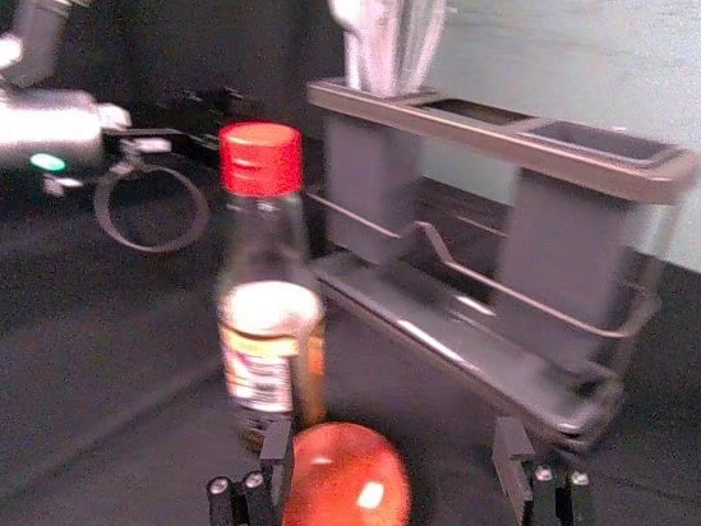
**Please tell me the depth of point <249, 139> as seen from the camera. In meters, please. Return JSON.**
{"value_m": 0.192}

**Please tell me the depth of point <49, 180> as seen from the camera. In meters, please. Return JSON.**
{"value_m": 0.400}

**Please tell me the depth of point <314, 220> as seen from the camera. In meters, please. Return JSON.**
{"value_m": 0.526}

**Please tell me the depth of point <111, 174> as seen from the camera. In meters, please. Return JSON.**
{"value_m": 0.407}

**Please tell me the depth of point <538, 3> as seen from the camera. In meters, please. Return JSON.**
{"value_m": 0.741}

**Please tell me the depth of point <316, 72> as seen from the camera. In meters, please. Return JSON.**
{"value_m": 0.923}

